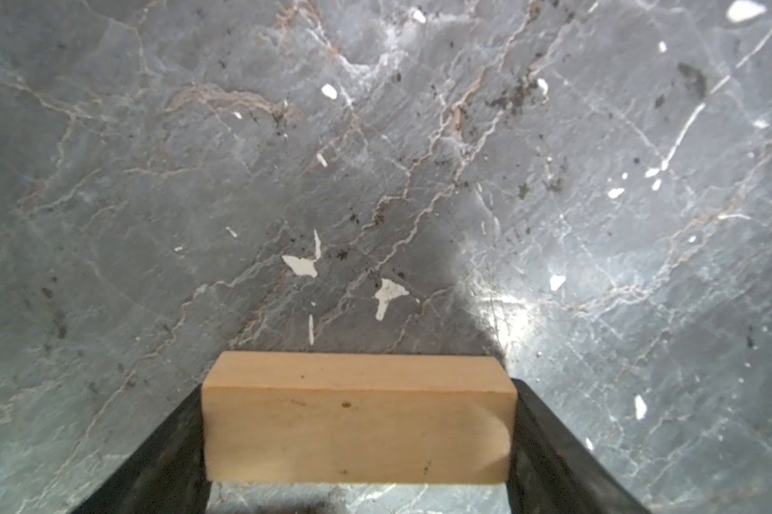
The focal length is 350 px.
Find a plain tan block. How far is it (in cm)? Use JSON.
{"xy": [305, 416], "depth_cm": 8.4}
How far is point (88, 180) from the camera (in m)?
0.088
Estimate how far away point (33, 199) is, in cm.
8.9
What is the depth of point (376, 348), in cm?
9.6
